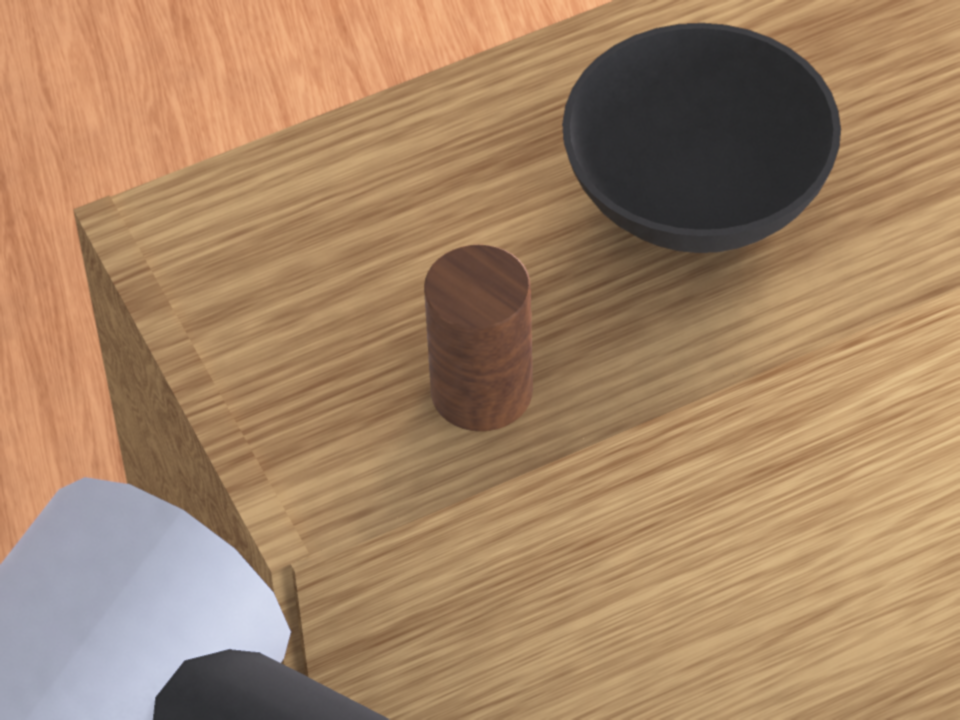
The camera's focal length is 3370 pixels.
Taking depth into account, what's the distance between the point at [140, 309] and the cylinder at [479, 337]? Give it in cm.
16 cm
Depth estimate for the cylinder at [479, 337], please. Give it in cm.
121 cm
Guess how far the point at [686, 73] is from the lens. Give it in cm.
133 cm
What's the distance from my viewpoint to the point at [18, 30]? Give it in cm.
297 cm
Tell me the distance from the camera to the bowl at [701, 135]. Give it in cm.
133 cm
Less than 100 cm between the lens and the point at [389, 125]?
no
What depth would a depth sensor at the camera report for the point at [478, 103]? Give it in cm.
135 cm
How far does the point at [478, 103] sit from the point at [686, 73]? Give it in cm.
9 cm
